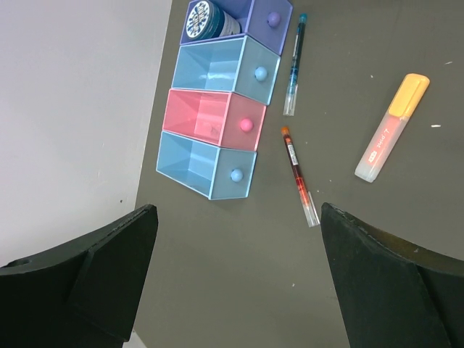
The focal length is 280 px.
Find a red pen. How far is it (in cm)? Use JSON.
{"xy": [305, 195], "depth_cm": 36.7}
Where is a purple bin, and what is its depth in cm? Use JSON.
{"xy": [263, 18], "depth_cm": 37.9}
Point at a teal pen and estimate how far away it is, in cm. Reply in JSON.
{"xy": [292, 90], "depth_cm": 39.4}
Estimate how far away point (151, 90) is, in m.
0.676
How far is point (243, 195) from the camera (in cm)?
43.8
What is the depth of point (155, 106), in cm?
67.4
